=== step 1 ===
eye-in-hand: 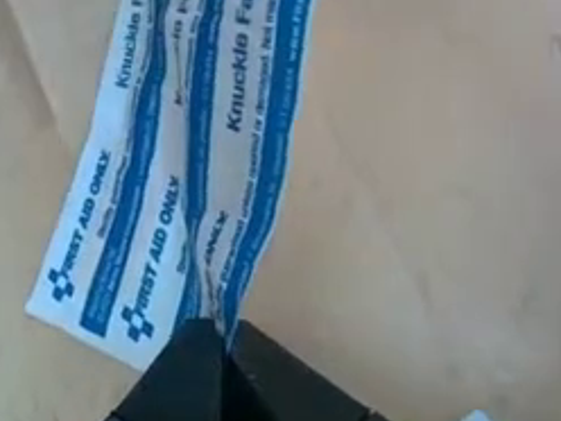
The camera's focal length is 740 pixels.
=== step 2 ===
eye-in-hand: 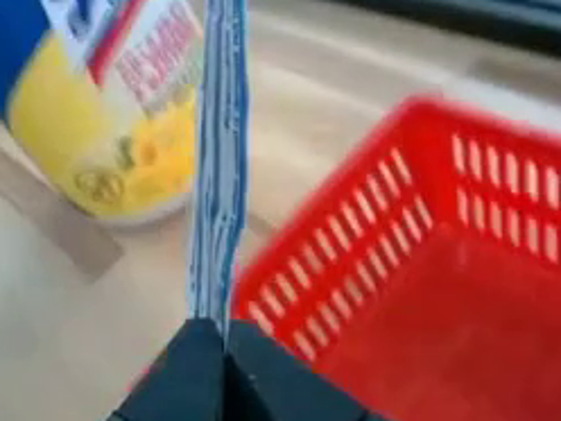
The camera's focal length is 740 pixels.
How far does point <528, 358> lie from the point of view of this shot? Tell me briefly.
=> 25.6cm from the camera.
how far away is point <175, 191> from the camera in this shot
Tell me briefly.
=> 35.1cm, roughly.
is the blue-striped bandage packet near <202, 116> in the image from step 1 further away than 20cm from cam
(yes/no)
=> no
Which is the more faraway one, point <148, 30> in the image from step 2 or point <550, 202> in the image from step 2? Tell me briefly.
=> Point <148, 30> in the image from step 2 sits farther back.
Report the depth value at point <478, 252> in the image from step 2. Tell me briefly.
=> It's roughly 28.9cm from the lens.
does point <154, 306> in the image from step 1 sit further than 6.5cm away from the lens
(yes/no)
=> yes
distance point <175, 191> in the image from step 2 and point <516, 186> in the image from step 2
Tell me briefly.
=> approx 15.5cm
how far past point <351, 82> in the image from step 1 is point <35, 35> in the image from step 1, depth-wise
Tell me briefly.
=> Roughly 2.6cm.
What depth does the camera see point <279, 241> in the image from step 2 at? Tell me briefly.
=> It's about 25.4cm away.
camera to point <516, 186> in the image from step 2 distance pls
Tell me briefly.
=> That's 26.4cm.
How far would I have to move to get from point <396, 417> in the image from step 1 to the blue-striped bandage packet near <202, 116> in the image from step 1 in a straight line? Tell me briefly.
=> The distance is about 5.2cm.
